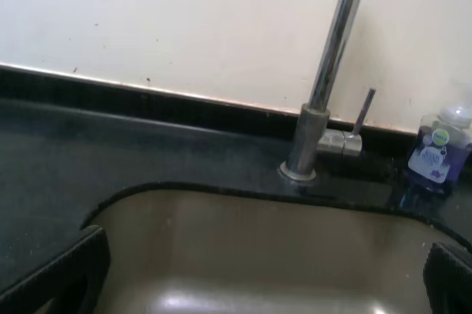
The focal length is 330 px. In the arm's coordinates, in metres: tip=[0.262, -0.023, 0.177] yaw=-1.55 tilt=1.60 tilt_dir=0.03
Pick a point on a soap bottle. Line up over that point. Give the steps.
Soap bottle: pixel (441, 150)
Where the gripper would land: below the image
Error right in the image ≈ 0.244 m
Error up in the image ≈ 0.309 m
Image right, in the arm's axes = (cos(yaw), sin(yaw)) = (cos(-1.55), sin(-1.55)) = (0.021, -1.000)
Image up, in the arm's axes = (-sin(yaw), cos(yaw)) = (1.000, 0.021)
Move = error right × image right + error up × image up = 0.244 × (0.021, -1.000) + 0.309 × (1.000, 0.021) = (0.314, -0.238) m
New position = tip + move = (0.262, -0.023) + (0.314, -0.238) = (0.576, -0.261) m
Length of the move = √(0.314² + (-0.238)²) = 0.394 m
Already lined up (within 0.02 m)? 0.394 ≥ 0.02, so no
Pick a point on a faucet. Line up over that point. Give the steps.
Faucet: pixel (333, 65)
Where the gripper would land: below the image
Error right in the image ≈ 0.070 m
Error up in the image ≈ 0.288 m
Image right, in the arm's axes = (cos(yaw), sin(yaw)) = (cos(-1.55), sin(-1.55)) = (0.021, -1.000)
Image up, in the arm's axes = (-sin(yaw), cos(yaw)) = (1.000, 0.021)
Move = error right × image right + error up × image up = 0.070 × (0.021, -1.000) + 0.288 × (1.000, 0.021) = (0.289, -0.064) m
New position = tip + move = (0.262, -0.023) + (0.289, -0.064) = (0.551, -0.087) m
Length of the move = √(0.289² + (-0.064)²) = 0.296 m
Already lined up (within 0.02 m)? 0.296 ≥ 0.02, so no
